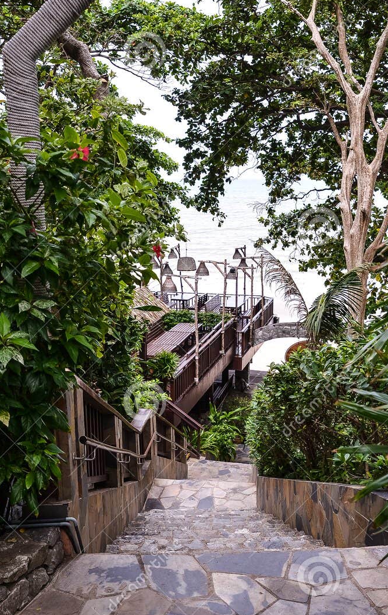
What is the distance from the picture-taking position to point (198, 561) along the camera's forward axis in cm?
309

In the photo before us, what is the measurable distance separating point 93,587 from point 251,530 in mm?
2690

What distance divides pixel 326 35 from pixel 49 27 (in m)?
8.07

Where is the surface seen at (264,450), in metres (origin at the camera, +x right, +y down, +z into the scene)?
(0.79, 1.59, 5.70)

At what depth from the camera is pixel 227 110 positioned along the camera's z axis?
1018cm

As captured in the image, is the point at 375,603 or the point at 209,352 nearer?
the point at 375,603

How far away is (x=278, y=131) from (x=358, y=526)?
28.7ft

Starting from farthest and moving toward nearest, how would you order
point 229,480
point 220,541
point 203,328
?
point 203,328 > point 229,480 > point 220,541

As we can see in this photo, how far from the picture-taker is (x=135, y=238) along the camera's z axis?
284 centimetres

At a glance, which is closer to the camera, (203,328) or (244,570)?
(244,570)

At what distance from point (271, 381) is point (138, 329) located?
148 centimetres

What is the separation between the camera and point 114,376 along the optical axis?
189 inches

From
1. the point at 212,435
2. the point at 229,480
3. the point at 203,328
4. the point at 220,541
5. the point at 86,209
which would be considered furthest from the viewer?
the point at 203,328

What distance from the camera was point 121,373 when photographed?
483cm

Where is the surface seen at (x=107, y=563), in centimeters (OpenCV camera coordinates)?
(-51, 152, 309)

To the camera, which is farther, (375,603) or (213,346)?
(213,346)

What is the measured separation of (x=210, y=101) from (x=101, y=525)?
8.12 meters

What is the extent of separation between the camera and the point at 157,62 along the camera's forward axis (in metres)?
8.46

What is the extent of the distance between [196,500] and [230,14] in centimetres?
815

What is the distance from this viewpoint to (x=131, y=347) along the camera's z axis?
4.91m

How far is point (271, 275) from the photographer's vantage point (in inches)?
273

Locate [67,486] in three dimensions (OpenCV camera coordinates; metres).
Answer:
(-0.77, 1.10, 3.23)

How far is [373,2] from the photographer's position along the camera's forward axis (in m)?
8.78
